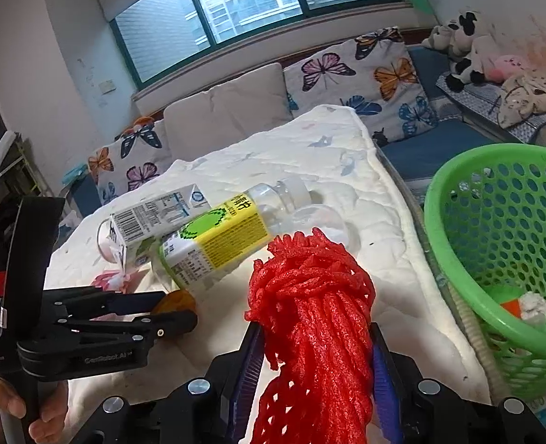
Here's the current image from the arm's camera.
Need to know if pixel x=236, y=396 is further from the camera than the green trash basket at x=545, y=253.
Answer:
no
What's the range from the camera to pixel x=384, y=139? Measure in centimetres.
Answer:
around 108.0 cm
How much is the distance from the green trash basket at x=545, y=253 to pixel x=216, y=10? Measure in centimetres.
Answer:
around 227.1 cm
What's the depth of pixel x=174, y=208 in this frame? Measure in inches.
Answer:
around 11.6 in
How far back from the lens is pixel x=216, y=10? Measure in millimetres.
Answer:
around 1700 mm
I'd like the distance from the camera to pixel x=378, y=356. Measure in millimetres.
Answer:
around 86 mm
